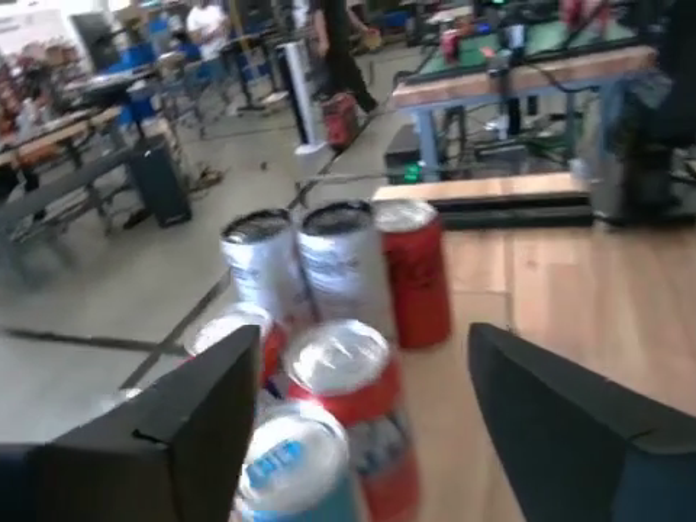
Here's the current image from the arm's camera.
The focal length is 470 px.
The answer for where the black lid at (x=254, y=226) is vertically in the image relative to the red cola can at (x=341, y=361) is up.
Judged by distance to the camera, the blue can at (x=299, y=487) versus the silver-topped can at (x=338, y=237) is closer.
To line up with the gripper, the blue can at (x=299, y=487) must be moved to the right in this image.
Best lateral move for the gripper to clear the black lid: right.
toward the blue can at (x=299, y=487), the camera-relative depth direction for the black lid: closer
Considering only the image's vertical axis, the way the black lid lies from the blue can at (x=299, y=487) is up.
